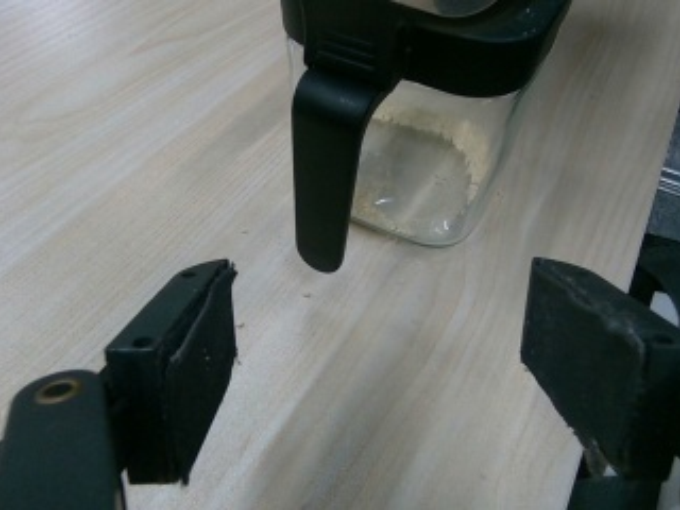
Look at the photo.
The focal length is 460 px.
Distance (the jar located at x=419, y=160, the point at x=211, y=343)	8.7 centimeters
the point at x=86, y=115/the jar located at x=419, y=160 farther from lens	the point at x=86, y=115
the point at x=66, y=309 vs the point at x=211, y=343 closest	the point at x=211, y=343
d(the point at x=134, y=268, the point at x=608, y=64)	25.9 centimeters
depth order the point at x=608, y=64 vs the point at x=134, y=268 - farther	the point at x=608, y=64
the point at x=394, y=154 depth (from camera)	14.4 centimeters
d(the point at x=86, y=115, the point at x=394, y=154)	15.7 centimeters
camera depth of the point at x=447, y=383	14.1 centimeters
